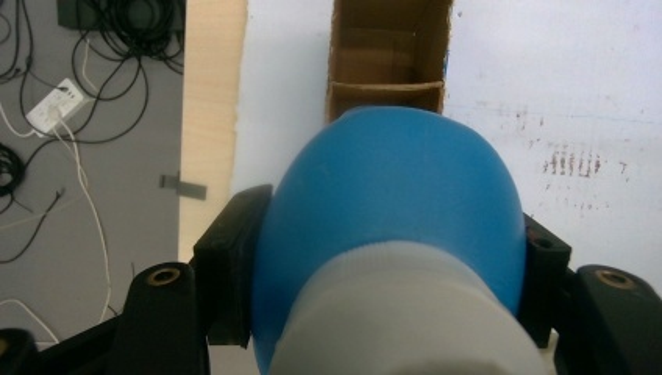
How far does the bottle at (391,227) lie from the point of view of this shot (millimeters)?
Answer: Around 69 mm
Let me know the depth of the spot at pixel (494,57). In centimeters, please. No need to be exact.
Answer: Around 44 cm
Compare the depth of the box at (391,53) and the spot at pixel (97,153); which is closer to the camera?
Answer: The box at (391,53)
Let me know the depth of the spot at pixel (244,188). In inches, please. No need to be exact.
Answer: Around 19 in
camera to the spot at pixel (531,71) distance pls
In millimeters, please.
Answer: Around 438 mm
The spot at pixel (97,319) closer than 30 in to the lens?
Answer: No
